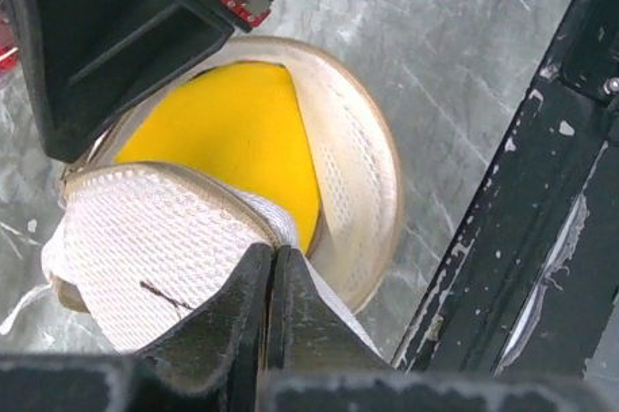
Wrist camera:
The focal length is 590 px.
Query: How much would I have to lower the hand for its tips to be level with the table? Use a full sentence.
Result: The fingertips are 9.6 inches off the table.
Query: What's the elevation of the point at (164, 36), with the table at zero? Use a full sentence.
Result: The point at (164, 36) is 8.4 inches above the table.
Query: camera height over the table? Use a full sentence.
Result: The lens's height over the table is 15.6 inches.
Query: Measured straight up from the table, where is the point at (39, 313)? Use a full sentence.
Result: Relative to the table, the height of the point at (39, 313) is 0.0 inches.
